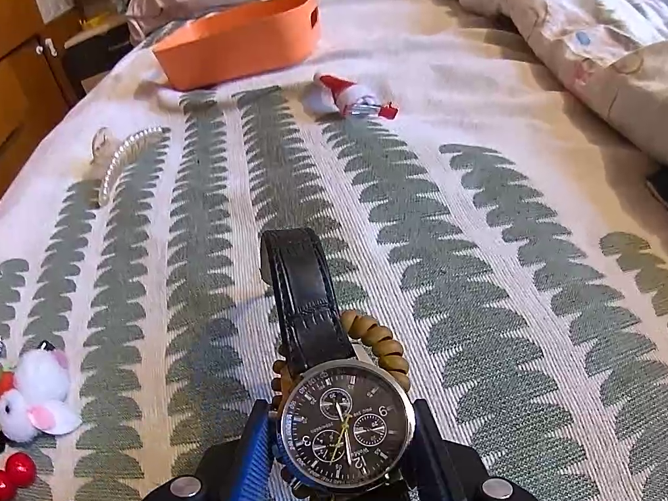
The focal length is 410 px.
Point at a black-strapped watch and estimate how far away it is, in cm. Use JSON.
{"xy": [347, 420], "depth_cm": 10.6}
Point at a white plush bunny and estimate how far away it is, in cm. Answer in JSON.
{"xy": [29, 396], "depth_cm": 17.1}
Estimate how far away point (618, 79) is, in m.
0.241
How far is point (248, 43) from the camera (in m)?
0.365
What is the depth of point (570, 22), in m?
0.311
